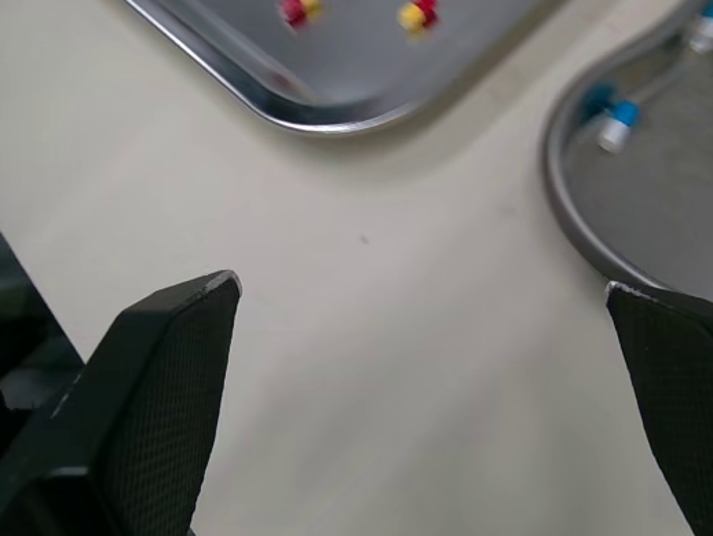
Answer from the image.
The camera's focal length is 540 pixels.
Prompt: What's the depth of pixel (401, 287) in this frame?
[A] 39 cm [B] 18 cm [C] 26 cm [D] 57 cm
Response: [B] 18 cm

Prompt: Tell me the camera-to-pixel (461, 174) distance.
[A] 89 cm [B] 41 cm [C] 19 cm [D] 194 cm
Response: [C] 19 cm

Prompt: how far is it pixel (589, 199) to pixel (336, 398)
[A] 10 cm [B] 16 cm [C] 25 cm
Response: [A] 10 cm

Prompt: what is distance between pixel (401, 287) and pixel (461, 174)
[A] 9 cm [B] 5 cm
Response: [B] 5 cm

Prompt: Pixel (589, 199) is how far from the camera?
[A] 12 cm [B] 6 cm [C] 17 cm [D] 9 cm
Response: [C] 17 cm

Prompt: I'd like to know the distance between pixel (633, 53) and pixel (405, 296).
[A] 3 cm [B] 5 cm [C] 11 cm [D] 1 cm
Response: [C] 11 cm

